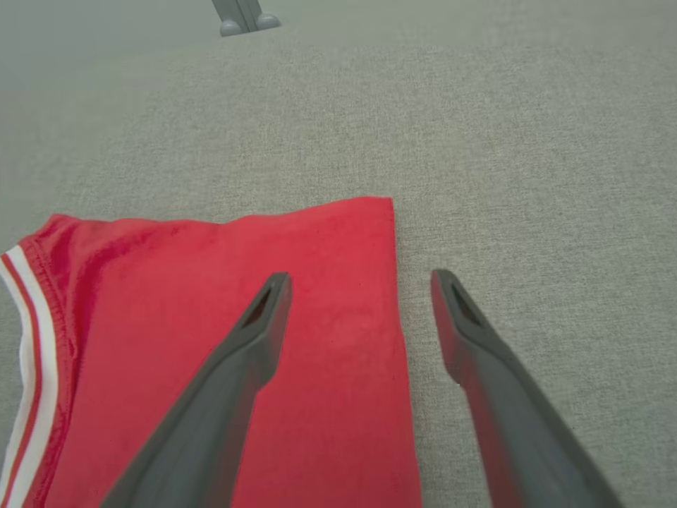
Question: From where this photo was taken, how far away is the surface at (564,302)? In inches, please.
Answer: 7.0

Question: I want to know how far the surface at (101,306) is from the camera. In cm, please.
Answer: 19.2

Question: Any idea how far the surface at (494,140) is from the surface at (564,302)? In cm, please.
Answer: 11.3

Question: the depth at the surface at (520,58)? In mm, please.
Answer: 259

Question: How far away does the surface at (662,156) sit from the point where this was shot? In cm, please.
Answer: 20.6

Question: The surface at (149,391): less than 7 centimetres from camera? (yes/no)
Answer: no

